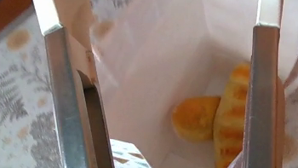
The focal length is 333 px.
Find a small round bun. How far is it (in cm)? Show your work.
Position in the image: (194, 117)
Endpoints: (189, 140), (198, 96)
Apparent size = sqrt((198 - 189)^2 + (140 - 96)^2) = 45 px
Real size ≈ 5.6 cm
Distance from the camera = focal length * real size / apparent size = 333 * 5.6 / 45 = 41.4 cm
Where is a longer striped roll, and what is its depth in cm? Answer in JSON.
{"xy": [232, 117], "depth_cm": 38.7}
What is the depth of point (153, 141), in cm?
41.3
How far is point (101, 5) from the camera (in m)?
0.611
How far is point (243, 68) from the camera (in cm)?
41.3
